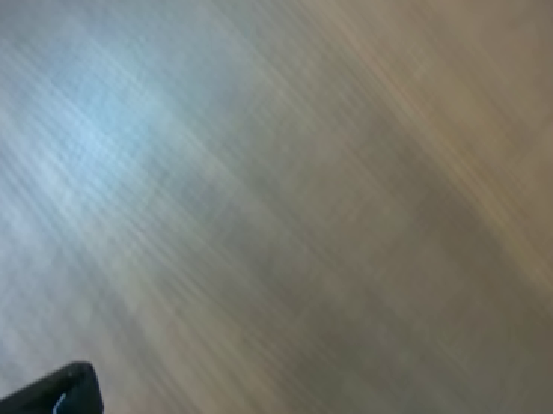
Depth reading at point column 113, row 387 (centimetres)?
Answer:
Somewhere near 17.8 centimeters.
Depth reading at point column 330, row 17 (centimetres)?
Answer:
Somewhere near 22.9 centimeters.
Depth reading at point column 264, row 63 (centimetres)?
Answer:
Somewhere near 21.6 centimeters.
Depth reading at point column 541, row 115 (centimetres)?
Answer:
Somewhere near 24.6 centimeters.
